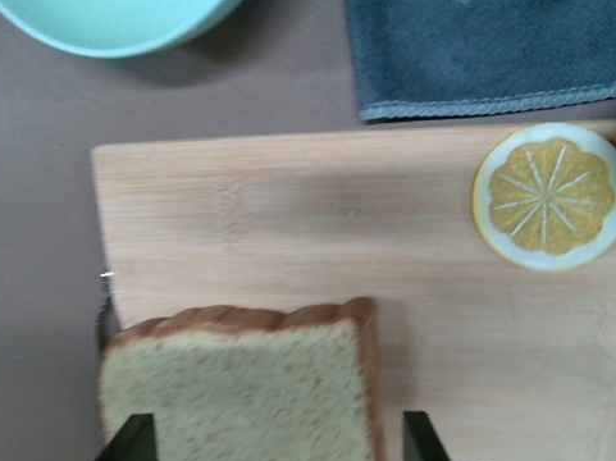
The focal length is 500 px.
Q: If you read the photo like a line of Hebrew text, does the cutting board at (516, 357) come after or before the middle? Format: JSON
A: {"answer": "before"}
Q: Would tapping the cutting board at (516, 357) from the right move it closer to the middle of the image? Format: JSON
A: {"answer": "yes"}
